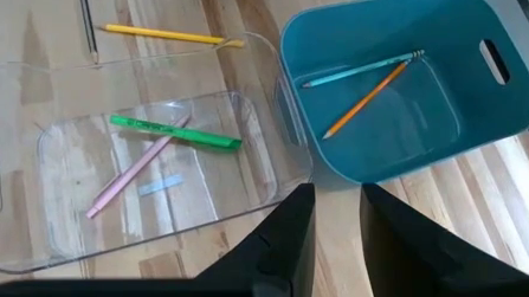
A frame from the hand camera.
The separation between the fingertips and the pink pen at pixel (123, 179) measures 35.1 cm.
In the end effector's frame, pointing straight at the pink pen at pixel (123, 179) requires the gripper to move down.
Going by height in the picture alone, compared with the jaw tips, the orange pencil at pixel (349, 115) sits higher.
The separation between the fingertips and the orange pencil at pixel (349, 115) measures 38.5 cm.
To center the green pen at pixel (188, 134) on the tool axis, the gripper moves 14.1 cm to the left and 9.4 cm down.
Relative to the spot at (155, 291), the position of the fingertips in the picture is higher.
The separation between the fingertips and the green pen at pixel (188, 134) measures 34.5 cm.
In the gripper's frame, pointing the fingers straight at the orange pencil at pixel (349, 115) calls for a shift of 4.4 cm to the right and 9.4 cm down.
